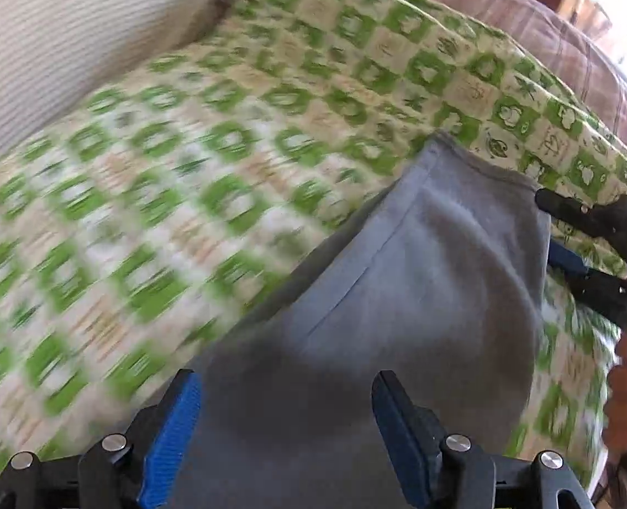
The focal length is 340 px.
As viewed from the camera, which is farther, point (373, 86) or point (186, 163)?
point (373, 86)

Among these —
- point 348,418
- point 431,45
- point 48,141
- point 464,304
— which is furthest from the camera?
point 431,45

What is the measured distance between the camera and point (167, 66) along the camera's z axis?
283 millimetres

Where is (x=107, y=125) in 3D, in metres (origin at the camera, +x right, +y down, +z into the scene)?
(-0.161, -0.108, 0.220)

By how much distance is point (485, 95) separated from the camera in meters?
0.26

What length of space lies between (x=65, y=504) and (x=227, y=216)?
17.2 centimetres

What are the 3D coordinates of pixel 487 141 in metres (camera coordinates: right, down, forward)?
(0.159, -0.105, 0.268)

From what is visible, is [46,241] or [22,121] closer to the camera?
[46,241]

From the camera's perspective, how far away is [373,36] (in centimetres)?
27.8

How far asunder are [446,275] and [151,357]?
0.16 metres

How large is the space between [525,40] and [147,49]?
0.45 m

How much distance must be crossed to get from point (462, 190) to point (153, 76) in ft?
0.95

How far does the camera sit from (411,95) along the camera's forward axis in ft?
0.93

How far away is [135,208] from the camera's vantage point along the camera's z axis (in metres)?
0.19

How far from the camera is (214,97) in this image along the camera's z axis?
263 millimetres

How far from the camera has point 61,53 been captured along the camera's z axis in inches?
9.43

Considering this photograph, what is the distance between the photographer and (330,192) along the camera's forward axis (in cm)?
21.9
